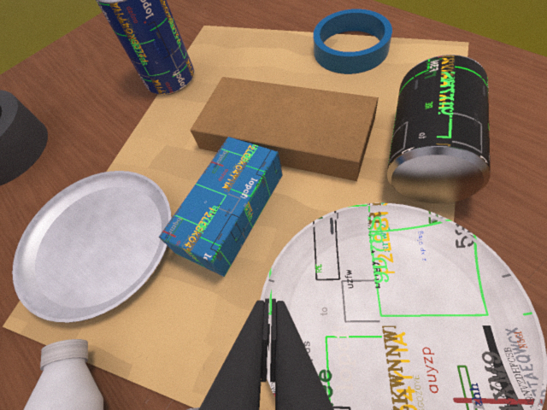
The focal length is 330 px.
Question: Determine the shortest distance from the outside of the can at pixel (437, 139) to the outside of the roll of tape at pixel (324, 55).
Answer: Approximately 7.4 centimeters.

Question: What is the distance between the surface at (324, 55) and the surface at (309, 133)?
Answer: Approximately 13.3 centimeters.

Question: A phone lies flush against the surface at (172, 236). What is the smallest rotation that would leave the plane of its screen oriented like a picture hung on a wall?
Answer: Approximately 89 degrees.

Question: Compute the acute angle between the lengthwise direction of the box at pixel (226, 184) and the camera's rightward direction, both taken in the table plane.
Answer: Approximately 63 degrees.

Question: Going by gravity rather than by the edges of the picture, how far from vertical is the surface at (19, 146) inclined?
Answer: Approximately 0 degrees.

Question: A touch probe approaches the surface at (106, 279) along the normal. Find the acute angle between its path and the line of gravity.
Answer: Approximately 0 degrees.

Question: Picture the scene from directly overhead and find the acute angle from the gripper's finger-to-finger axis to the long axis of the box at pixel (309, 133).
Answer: Approximately 19 degrees.

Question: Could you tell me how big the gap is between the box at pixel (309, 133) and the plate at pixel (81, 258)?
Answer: Approximately 6.2 centimeters.

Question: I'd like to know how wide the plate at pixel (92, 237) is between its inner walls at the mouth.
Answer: Approximately 14.9 centimeters.

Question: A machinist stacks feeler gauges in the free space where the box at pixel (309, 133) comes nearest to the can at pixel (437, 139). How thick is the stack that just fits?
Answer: Approximately 1.8 centimeters.

